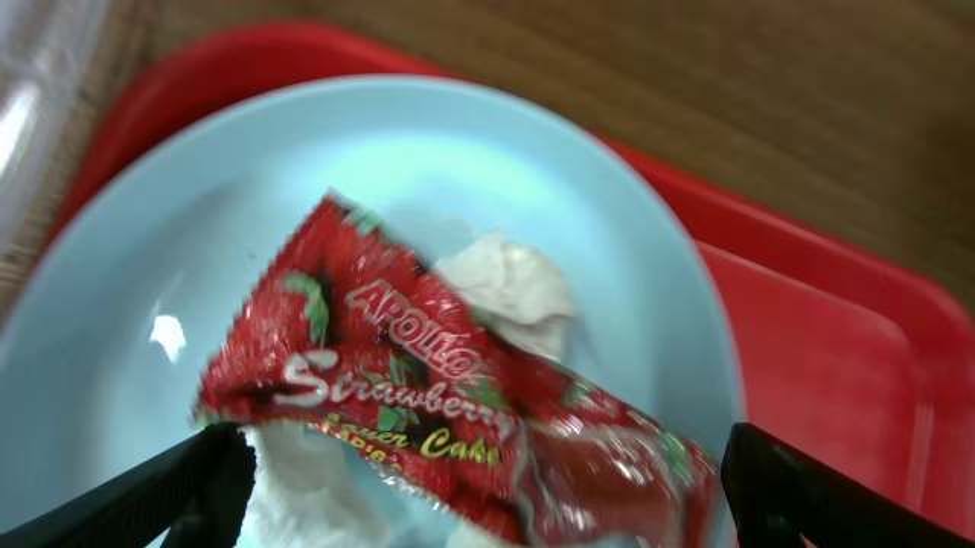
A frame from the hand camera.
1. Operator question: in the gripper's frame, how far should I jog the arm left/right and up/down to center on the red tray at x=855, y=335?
Right 13.9 cm and down 2.9 cm.
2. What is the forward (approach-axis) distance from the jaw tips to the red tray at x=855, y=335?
Approx. 8.5 cm.
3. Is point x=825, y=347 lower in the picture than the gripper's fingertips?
No.
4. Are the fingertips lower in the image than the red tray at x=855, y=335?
Yes.
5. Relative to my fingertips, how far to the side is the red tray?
Right 13.9 cm.
